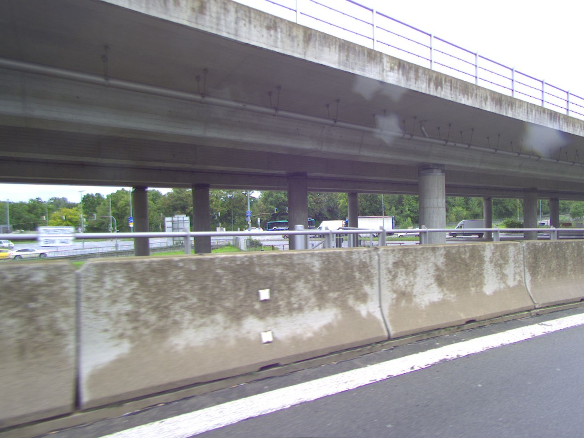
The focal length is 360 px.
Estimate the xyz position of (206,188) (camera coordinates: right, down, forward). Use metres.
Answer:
(-6.15, -2.09, 26.22)

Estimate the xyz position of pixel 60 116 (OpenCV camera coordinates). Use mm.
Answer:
(-5326, -2257, 8556)

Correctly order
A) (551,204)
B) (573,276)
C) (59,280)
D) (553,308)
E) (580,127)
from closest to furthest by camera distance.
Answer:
(553,308) < (573,276) < (580,127) < (59,280) < (551,204)

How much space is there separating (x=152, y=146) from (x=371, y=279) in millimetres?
14746

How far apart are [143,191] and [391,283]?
3001 centimetres

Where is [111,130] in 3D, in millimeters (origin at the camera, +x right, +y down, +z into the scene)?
(-4822, -2282, 9905)

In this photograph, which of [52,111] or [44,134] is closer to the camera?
[52,111]

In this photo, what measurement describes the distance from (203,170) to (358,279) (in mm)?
21291

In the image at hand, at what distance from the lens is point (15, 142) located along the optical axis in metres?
13.9

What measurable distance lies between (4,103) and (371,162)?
1938 cm

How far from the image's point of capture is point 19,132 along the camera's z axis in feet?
45.9

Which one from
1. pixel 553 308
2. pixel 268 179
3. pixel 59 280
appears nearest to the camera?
pixel 553 308

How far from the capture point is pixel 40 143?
1432 centimetres

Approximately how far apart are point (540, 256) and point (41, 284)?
118 ft

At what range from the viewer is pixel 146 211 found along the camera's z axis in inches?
1227

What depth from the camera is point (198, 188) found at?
25.8 metres

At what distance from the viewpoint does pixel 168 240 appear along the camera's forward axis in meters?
58.0

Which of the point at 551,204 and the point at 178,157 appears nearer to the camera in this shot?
the point at 178,157

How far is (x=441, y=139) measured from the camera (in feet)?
44.8

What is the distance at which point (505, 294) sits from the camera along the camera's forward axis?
5.20 m

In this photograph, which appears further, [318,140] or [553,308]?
[318,140]

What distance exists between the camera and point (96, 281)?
31.9 meters

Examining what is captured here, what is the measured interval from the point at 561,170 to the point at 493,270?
23.0 meters
